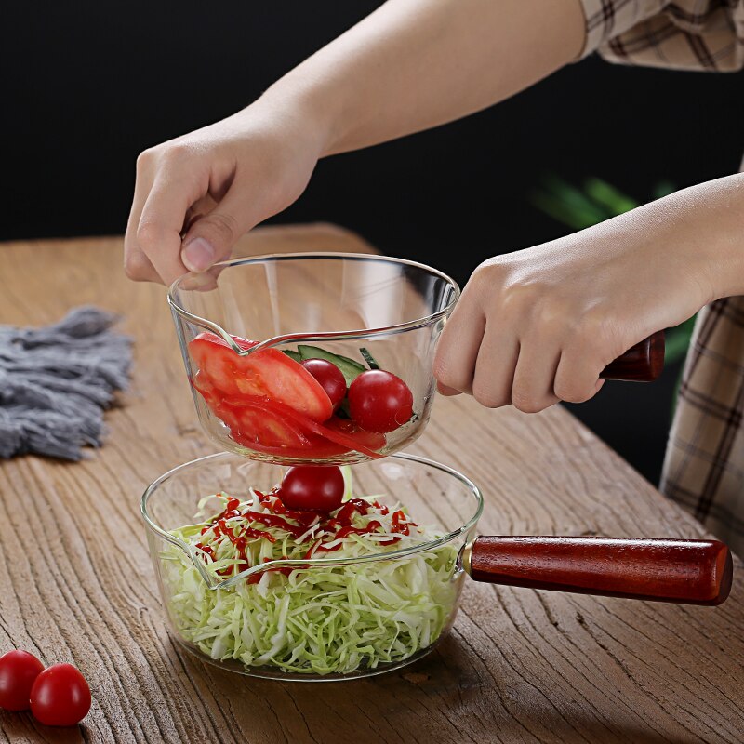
The sliced tomato seen at column 319, row 429 appears at a camera distance of 778 millimeters.
The z-distance from the camera to the glass bowl seen at column 314, row 589 is 805 millimeters.
The image puts the cucumber slice seen at column 334, row 359 at a depth of 784 millimeters.
